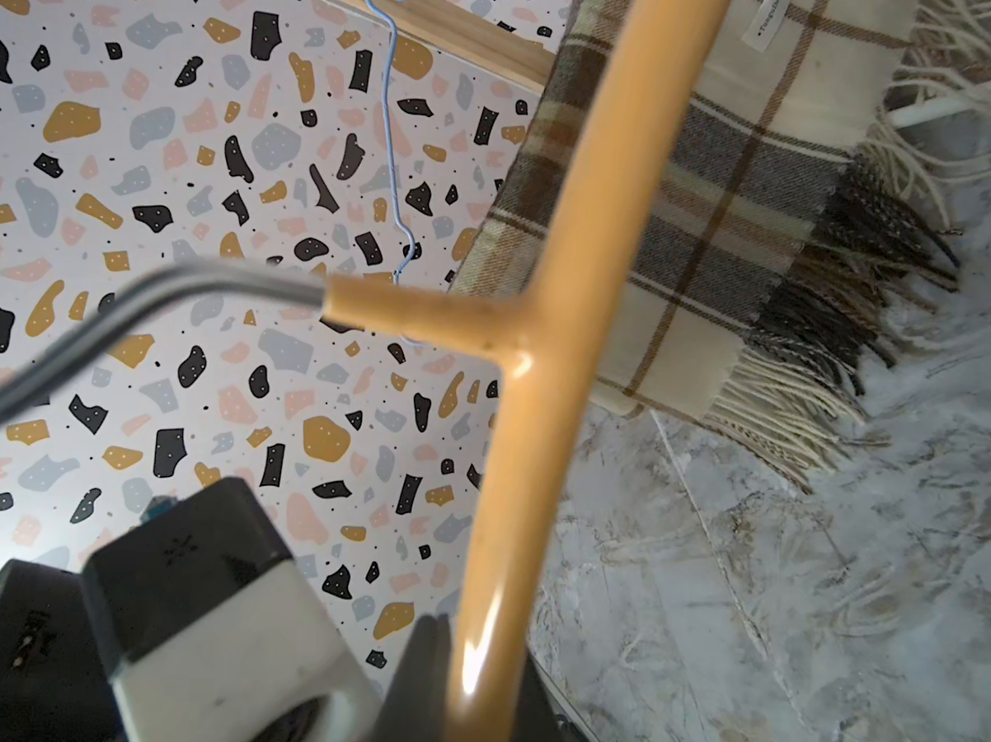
<question>How far should I advance the hand so its fingertips are level with the brown plaid scarf? A rough figure will do.</question>
<answer>0.34 m.</answer>
<question>Looking down from my wrist, is the brown plaid scarf off to my left? Write 1 for yes and 0 for no.</question>
<answer>0</answer>
